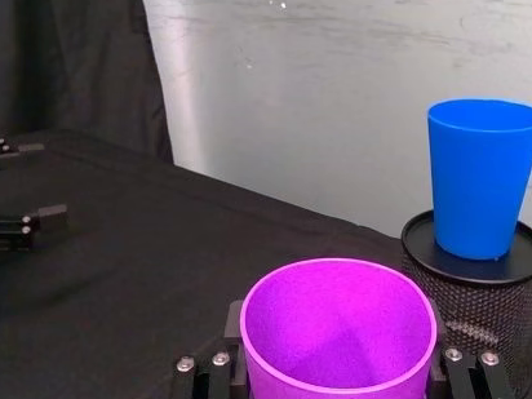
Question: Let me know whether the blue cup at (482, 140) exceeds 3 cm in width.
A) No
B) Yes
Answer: B) Yes

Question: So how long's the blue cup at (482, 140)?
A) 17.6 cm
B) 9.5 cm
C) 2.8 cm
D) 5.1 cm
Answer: B) 9.5 cm

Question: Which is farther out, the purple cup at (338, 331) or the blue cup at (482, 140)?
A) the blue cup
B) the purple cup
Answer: A) the blue cup

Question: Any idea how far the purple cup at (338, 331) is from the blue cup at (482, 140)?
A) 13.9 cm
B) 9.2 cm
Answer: A) 13.9 cm

